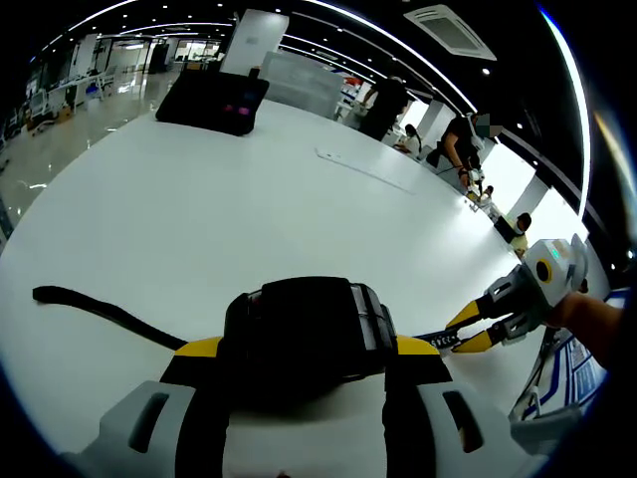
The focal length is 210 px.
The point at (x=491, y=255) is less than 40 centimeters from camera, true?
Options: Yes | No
No
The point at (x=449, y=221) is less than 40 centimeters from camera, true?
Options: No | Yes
No
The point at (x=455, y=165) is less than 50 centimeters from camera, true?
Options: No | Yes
No
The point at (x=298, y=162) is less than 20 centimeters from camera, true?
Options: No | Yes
No
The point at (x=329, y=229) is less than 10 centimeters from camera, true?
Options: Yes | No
No
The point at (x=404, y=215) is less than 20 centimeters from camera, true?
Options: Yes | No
No
